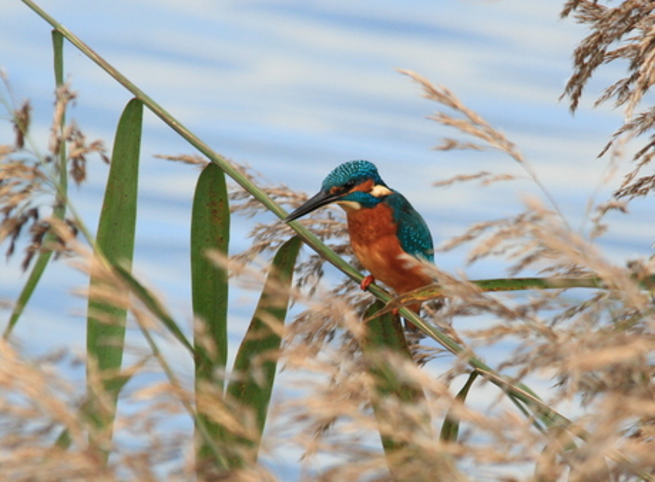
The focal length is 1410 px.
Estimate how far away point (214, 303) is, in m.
0.74
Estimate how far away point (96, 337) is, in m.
0.73
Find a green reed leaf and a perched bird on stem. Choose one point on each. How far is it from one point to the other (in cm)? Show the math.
Green reed leaf: at (116, 256), depth ≈ 74.1 cm
Perched bird on stem: at (378, 226), depth ≈ 93.5 cm
Offset in the image plane ≈ 14.5 cm
Depth offset = 93.5 − 74.1 = 19.4 cm
Total distance = √(offset in the image plane² + depth offset²) = √(14.5² + 19.4²) = 24.2 cm
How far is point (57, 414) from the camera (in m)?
0.60
